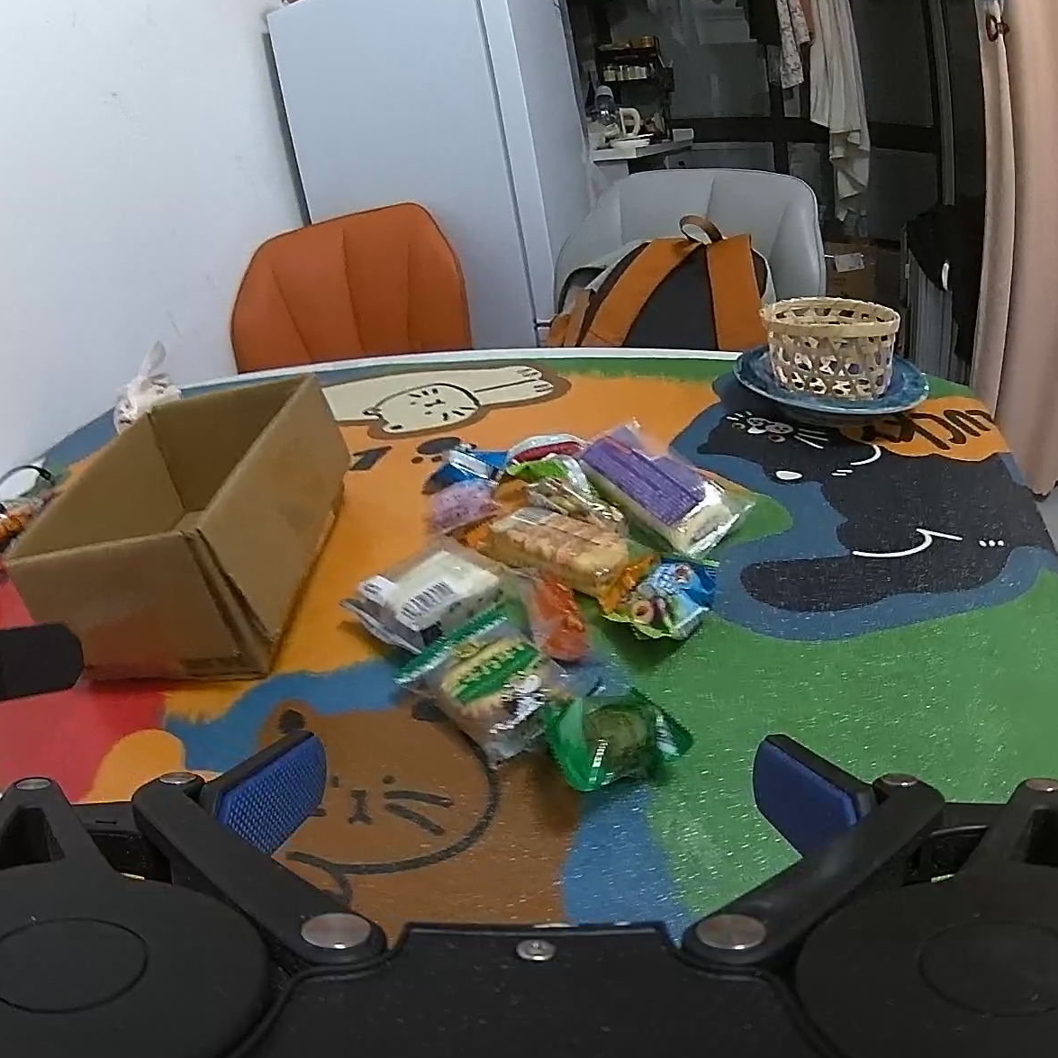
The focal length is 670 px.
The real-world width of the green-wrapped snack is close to 3.4 cm.
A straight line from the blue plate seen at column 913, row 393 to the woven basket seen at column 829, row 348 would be 8.6 cm long.
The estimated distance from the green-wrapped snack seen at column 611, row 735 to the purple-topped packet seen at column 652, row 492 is 18.3 cm.
